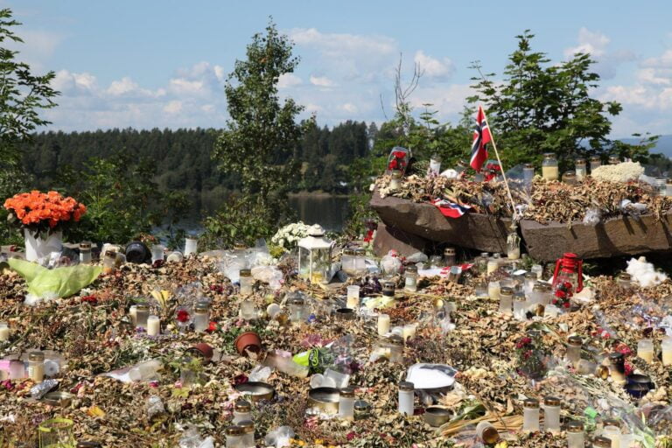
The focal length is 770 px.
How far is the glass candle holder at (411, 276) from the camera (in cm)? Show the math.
Edge pixels: (410, 264), (410, 292)
Actual size ≈ 29.3 cm
Apparent size = 292 - 264 = 28 px
Distance from the camera = focal length × actual size / apparent size = 770 × 29.3 / 28 = 805.8 cm
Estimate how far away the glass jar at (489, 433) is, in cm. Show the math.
Edge pixels: (486, 420), (486, 445)
Actual size ≈ 15.4 cm
Apparent size = 445 - 420 = 25 px
Distance from the camera = focal length × actual size / apparent size = 770 × 15.4 / 25 = 474.3 cm
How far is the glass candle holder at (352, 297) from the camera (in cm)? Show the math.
Edge pixels: (354, 284), (352, 309)
Actual size ≈ 25.1 cm
Apparent size = √((354 - 352)² + (309 - 284)²) = 25 px
Distance from the camera = focal length × actual size / apparent size = 770 × 25.1 / 25 = 773.1 cm
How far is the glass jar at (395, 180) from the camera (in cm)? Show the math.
Edge pixels: (397, 170), (394, 190)
Actual size ≈ 27.1 cm
Apparent size = √((397 - 394)² + (190 - 170)²) = 20 px
Distance from the camera = focal length × actual size / apparent size = 770 × 27.1 / 20 = 1043.3 cm
